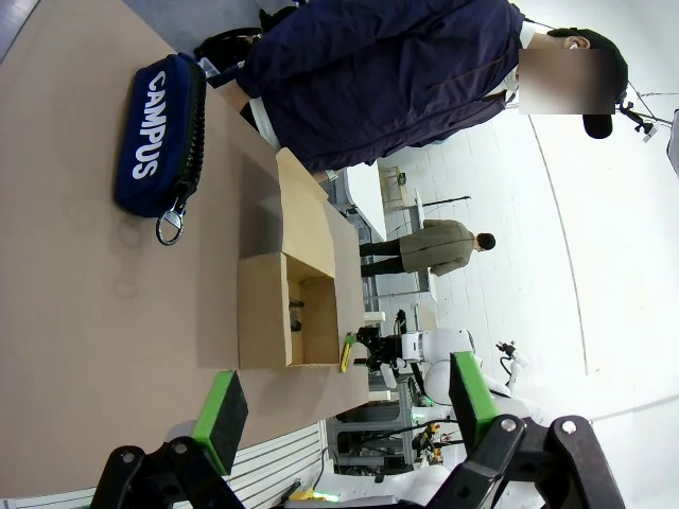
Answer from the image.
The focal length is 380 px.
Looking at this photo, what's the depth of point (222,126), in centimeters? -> It's 63.0 cm away.
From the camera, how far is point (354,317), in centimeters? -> Point (354,317) sits about 119.1 cm away.
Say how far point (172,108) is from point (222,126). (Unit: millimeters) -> Estimated: 235 mm.
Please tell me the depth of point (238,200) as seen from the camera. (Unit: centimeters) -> 65.3 cm.
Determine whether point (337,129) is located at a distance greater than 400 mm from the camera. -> Yes.
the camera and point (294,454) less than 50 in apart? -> Yes.
